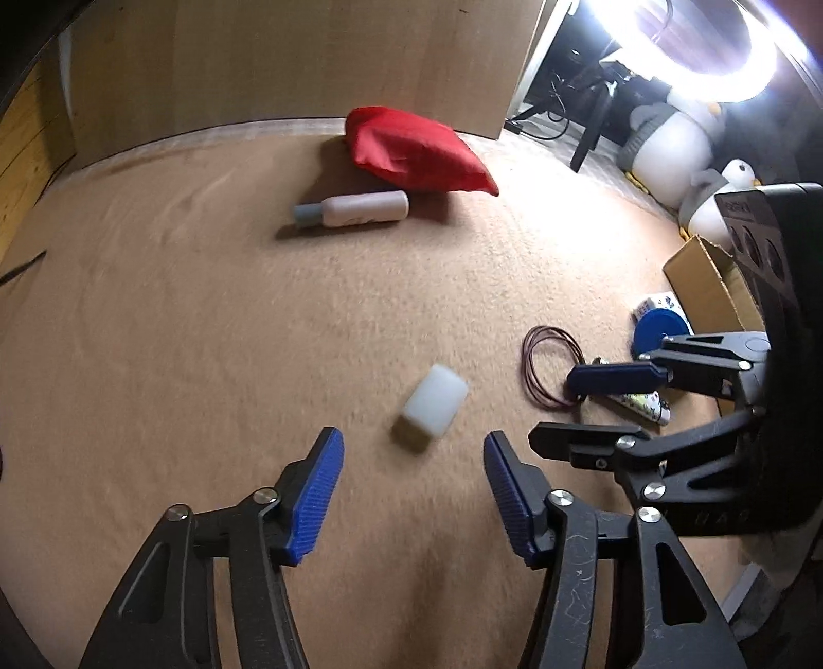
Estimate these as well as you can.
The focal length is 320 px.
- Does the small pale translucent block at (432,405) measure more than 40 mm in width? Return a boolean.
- False
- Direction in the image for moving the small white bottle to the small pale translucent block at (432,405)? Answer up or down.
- Down
